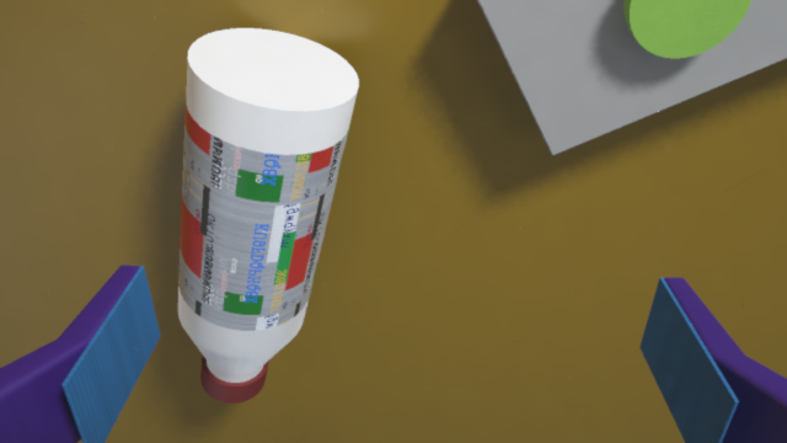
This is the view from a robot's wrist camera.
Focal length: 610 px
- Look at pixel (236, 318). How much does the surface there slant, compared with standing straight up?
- 85°.
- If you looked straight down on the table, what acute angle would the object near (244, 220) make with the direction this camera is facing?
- 10°.
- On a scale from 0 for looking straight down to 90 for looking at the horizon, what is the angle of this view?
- 38°.
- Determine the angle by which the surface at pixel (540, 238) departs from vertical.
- 90°.
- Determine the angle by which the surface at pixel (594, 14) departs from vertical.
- 90°.
